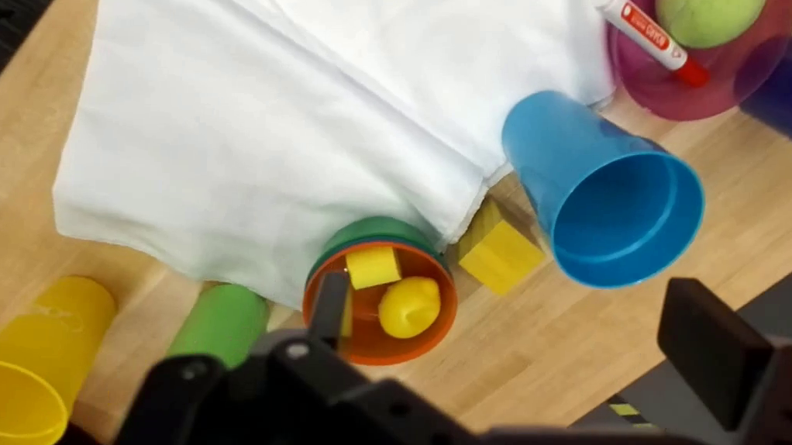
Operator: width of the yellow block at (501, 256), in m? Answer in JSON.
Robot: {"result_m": 0.060}
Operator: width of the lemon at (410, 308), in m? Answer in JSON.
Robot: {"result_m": 0.050}
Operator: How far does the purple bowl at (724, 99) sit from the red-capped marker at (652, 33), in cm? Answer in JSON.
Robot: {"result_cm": 8.3}
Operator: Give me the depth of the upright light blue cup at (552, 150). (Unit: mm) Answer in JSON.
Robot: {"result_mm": 348}
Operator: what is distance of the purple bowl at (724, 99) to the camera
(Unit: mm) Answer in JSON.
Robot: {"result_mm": 402}
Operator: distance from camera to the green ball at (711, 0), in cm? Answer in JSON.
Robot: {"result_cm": 34.8}
